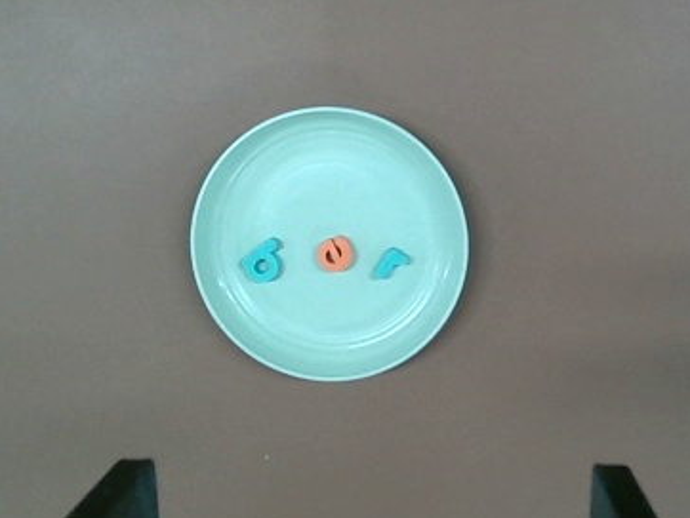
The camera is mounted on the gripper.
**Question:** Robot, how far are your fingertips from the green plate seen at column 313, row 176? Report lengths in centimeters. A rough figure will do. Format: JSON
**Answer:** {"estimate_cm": 40}

